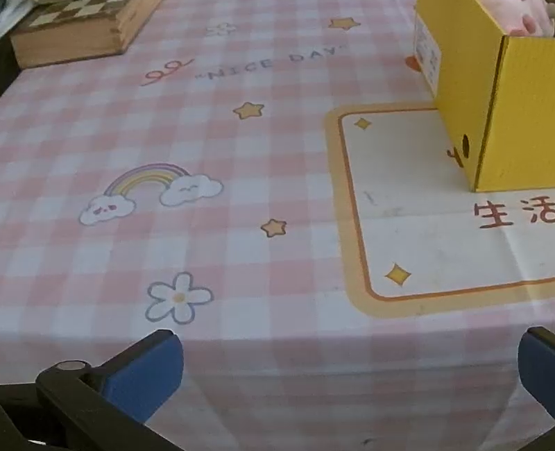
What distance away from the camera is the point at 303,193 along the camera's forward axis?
355 millimetres

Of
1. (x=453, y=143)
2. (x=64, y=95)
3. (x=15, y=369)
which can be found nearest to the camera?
(x=15, y=369)

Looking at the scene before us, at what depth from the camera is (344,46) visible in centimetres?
51.4

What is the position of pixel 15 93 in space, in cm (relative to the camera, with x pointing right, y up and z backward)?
(-30.0, 14.3, -51.9)

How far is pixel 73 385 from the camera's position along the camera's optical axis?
0.302ft

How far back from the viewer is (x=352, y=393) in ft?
0.96

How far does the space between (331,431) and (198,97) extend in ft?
1.01

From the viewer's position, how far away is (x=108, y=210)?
0.36 meters

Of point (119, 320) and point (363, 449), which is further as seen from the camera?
point (363, 449)

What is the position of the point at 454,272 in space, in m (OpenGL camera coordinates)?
(0.104, -0.028, -0.293)

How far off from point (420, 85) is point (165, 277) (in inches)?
11.29

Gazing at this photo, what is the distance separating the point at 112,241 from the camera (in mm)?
339

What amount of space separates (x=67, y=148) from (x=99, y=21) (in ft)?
0.62

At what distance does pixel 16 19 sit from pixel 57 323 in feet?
1.58

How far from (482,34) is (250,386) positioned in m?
0.26

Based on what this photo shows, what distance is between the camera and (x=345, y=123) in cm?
41.1

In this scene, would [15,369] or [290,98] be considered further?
[290,98]

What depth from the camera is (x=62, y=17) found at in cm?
54.0

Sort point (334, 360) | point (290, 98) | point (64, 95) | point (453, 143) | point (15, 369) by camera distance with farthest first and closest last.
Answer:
1. point (64, 95)
2. point (290, 98)
3. point (453, 143)
4. point (15, 369)
5. point (334, 360)

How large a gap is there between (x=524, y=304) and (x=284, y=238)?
151 millimetres

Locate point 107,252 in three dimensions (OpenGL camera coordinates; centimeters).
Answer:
(-11.3, -1.8, -33.1)

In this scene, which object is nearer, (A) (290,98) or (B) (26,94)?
(A) (290,98)

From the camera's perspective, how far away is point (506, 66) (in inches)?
10.48
